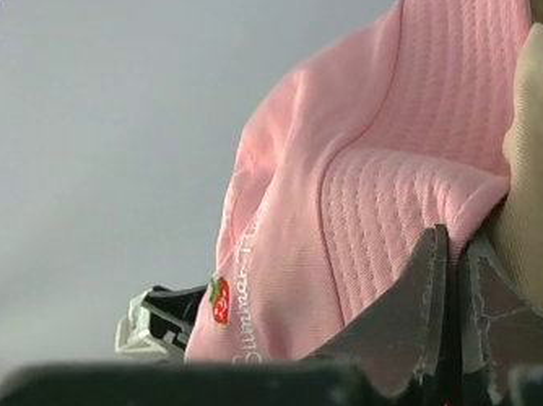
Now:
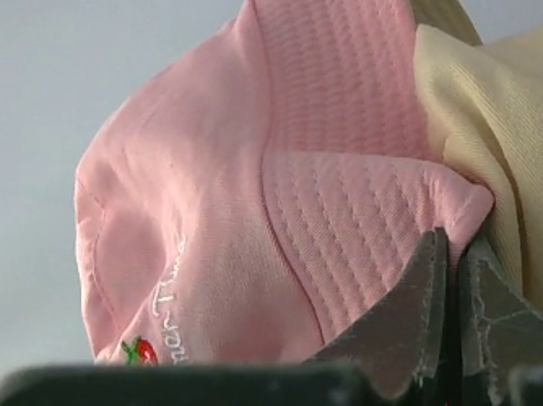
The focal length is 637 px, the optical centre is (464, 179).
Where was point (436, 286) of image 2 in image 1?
on the gripper
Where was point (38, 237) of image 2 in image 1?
[85, 207]
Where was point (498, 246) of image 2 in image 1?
moved
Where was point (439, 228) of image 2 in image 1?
moved
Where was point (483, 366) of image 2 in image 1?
on the gripper
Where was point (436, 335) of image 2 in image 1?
on the gripper
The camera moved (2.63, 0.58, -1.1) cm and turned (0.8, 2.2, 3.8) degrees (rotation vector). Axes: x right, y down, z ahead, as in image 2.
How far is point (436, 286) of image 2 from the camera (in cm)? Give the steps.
Same point in image 1: it moves with the camera, so can't triangulate
Estimated depth ≈ 10.7 cm
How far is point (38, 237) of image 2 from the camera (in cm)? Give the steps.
Same point in image 1: (85, 207)
Lens distortion: too large to triangulate
Estimated depth ≈ 74.9 cm
